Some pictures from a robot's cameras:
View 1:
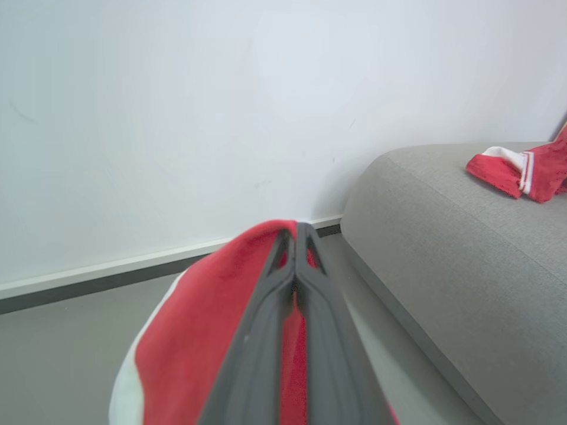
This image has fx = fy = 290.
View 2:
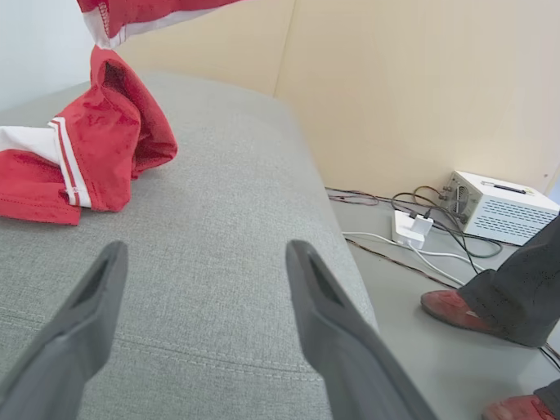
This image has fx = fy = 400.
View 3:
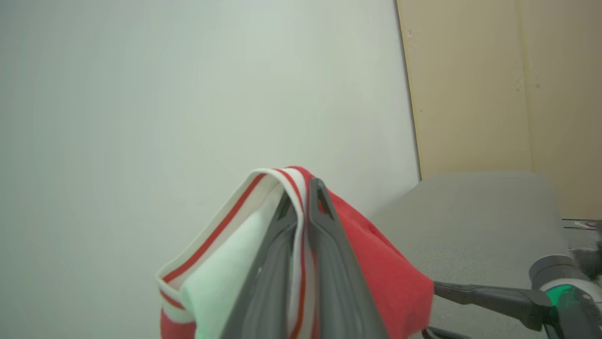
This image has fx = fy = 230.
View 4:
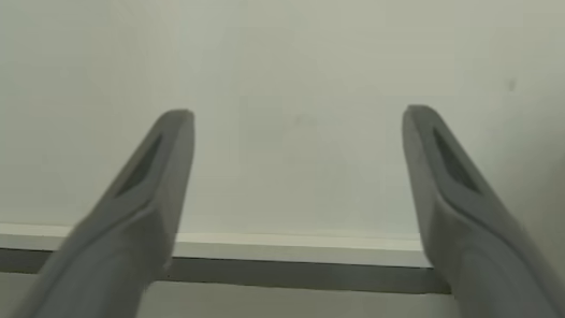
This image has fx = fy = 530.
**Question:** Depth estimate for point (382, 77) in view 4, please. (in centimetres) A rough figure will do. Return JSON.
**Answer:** {"estimate_cm": 42}

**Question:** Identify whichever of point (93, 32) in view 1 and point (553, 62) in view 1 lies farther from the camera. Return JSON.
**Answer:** {"estimate": "point (553, 62) in view 1"}

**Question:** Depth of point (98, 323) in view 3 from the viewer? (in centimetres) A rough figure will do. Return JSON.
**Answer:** {"estimate_cm": 35}

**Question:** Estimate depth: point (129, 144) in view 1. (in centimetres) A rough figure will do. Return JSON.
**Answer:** {"estimate_cm": 45}

